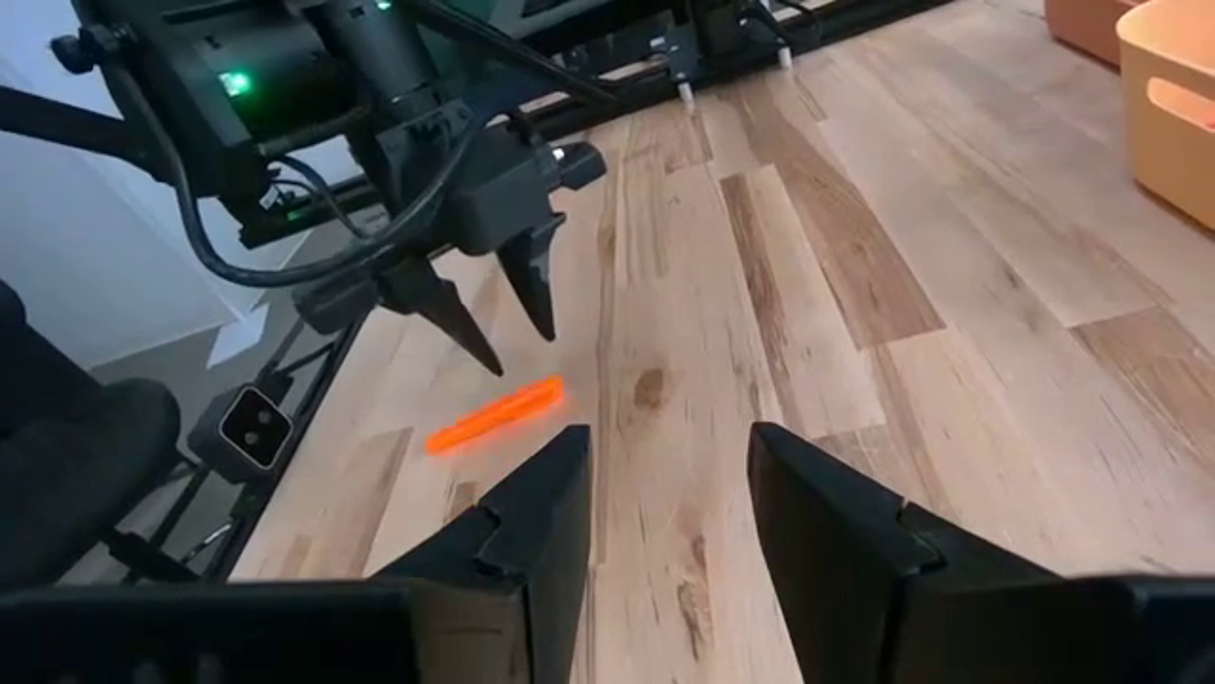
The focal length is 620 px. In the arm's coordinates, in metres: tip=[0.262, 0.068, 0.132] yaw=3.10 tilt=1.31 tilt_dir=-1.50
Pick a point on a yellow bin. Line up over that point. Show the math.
Yellow bin: pixel (1166, 113)
Spot straight below the gripper: below the image
Gap right in the image ≈ 0.221 m
Gap up in the image ≈ 0.210 m
Image right, in the arm's axes = (cos(yaw), sin(yaw)) = (cos(3.10), sin(3.10)) = (-0.999, 0.042)
Image up, in the arm's axes = (-sin(yaw), cos(yaw)) = (-0.042, -0.999)
Move = gap right × image right + gap up × image up = 0.221 × (-0.999, 0.042) + 0.210 × (-0.042, -0.999) = (-0.230, -0.201) m
New position = tip + move = (0.262, 0.068) + (-0.230, -0.201) = (0.032, -0.133) m
Distance to move = √((-0.230)² + (-0.201)²) = 0.305 m
Lined up to begin with (within 0.02 m)? 0.305 ≥ 0.02, so no
